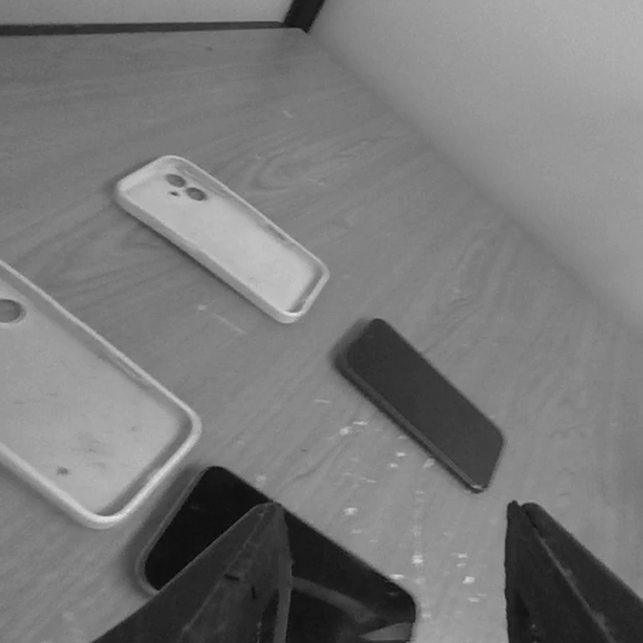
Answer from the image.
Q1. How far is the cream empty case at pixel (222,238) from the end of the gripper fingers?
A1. approximately 351 millimetres

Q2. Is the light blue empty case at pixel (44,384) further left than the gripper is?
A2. yes

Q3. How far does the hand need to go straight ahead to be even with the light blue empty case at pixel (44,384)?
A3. approximately 163 millimetres

